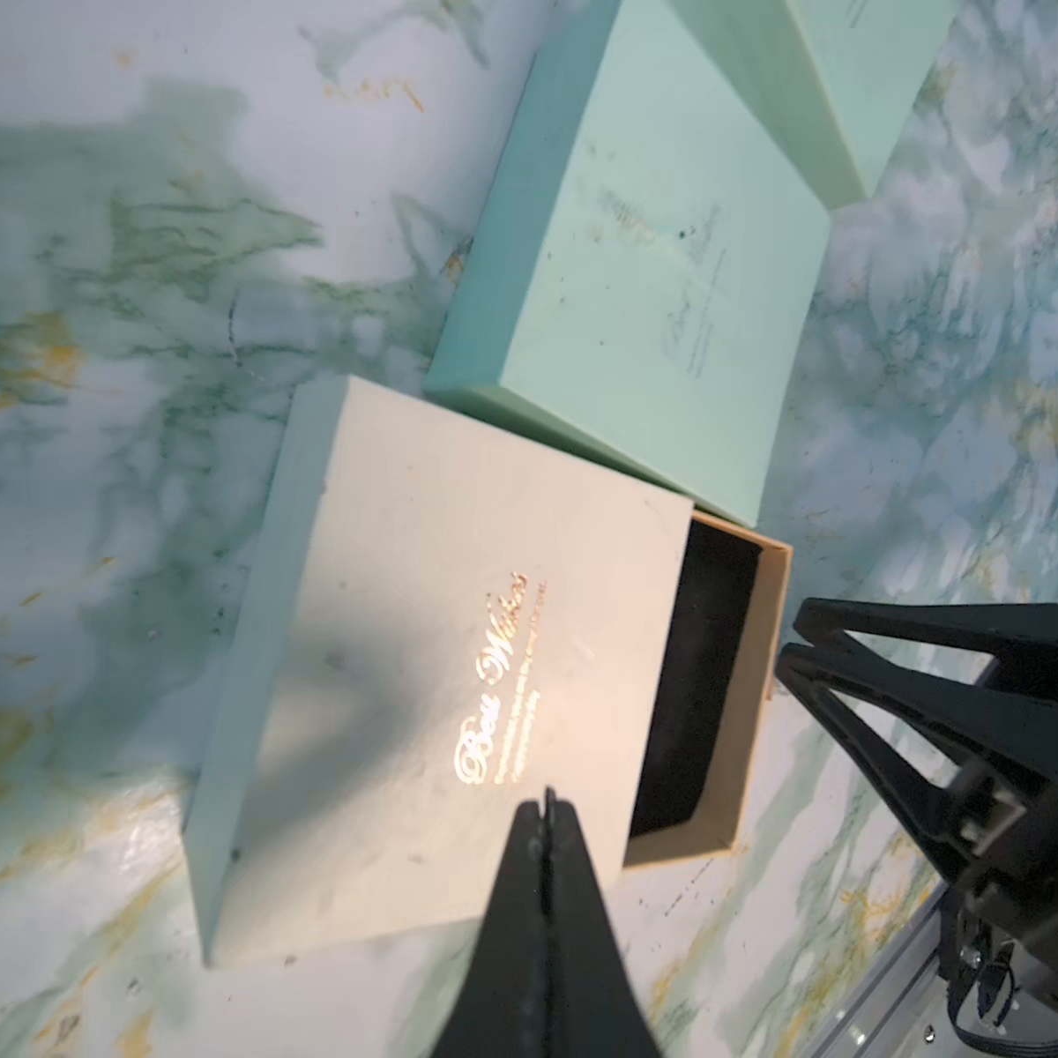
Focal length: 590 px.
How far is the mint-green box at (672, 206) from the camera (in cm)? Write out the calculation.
Actual size ≈ 9.3 cm
Endpoints: (588, 456), (719, 71)
Apparent size = √((719 - 588)² + (456 - 71)²) = 407 px
Distance from the camera = focal length × actual size / apparent size = 590 × 9.3 / 407 = 13.5 cm
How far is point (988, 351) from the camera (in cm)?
34.3
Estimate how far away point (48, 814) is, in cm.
10.7
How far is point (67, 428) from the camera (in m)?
0.104
